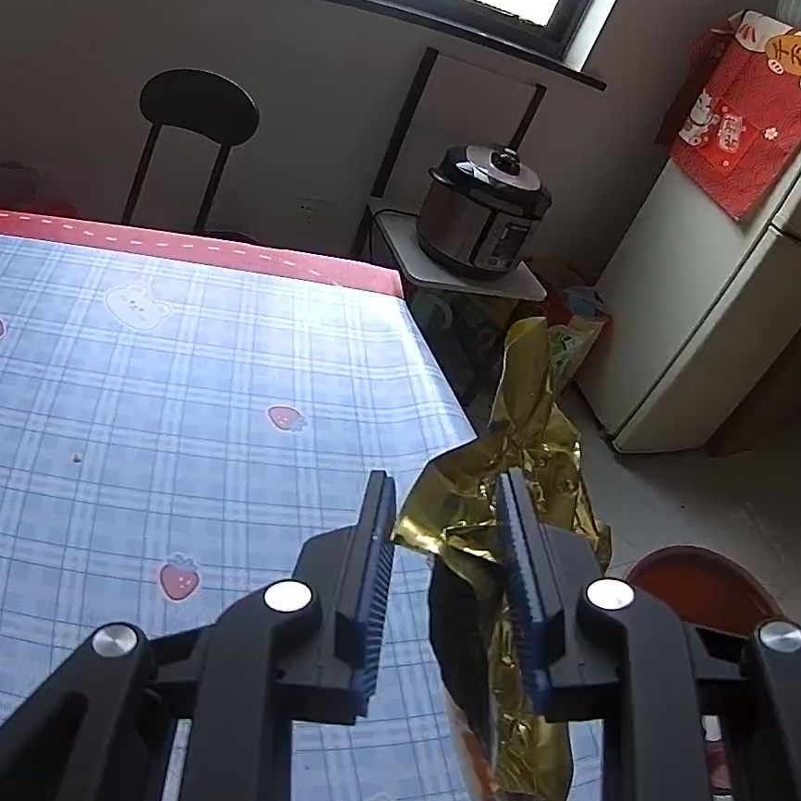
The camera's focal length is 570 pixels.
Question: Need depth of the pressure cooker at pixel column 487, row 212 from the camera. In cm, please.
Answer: 121.0 cm

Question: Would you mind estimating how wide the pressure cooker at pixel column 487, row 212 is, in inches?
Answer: 10.1 in

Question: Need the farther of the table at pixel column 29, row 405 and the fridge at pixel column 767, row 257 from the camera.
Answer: the fridge

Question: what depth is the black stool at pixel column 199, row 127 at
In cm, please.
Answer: 90.1 cm

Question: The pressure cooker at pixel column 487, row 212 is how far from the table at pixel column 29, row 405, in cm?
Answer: 101.9 cm

